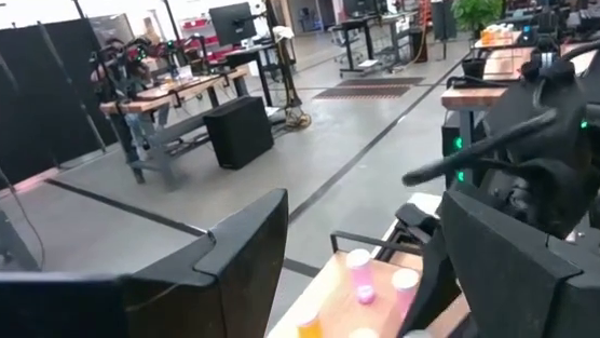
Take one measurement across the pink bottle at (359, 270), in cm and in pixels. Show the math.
Real size ≈ 6.6 cm
Opposite edges: (357, 249), (364, 304)
Size in the image = √((364 - 357)² + (304 - 249)²) = 55 px
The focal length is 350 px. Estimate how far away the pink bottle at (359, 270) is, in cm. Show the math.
Distance = focal length × real size / size in the image = 350 × 6.6 / 55 = 42.0 cm
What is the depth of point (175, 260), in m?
0.063
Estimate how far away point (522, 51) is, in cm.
177.7
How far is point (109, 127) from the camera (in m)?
4.348
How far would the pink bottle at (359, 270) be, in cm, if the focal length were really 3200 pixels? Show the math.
Distance = focal length × real size / size in the image = 3200 × 6.6 / 55 = 384.0 cm
